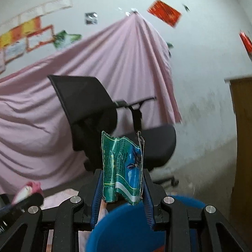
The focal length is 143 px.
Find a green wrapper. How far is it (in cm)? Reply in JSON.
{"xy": [122, 167], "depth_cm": 10.8}
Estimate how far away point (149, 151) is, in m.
0.548
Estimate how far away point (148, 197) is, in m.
0.084
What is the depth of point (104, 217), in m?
0.307
